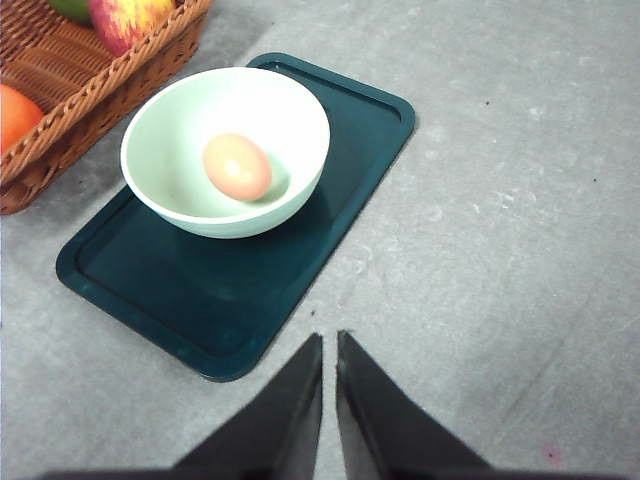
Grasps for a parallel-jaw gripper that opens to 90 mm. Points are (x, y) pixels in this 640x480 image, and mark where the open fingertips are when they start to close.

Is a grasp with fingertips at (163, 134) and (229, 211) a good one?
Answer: No

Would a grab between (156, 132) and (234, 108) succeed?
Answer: No

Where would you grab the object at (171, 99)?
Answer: [[114, 209], [237, 152]]

